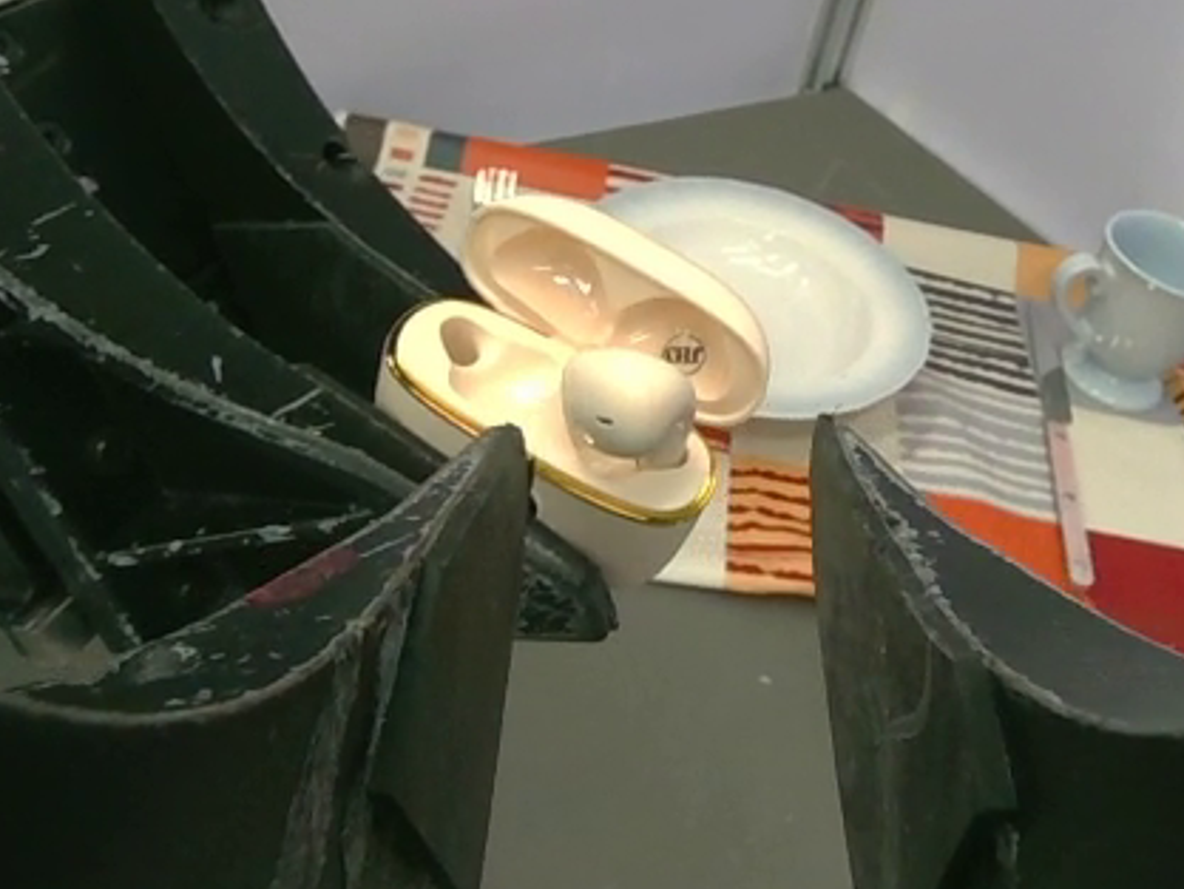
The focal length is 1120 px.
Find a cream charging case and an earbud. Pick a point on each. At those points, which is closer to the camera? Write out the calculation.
Cream charging case: pixel (569, 276), depth ≈ 17.4 cm
Earbud: pixel (626, 401), depth ≈ 15.3 cm
Compare the depths: 15.3 < 17.4
Answer: earbud
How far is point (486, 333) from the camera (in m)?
0.17
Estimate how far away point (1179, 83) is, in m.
0.73
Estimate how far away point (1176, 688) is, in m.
0.07
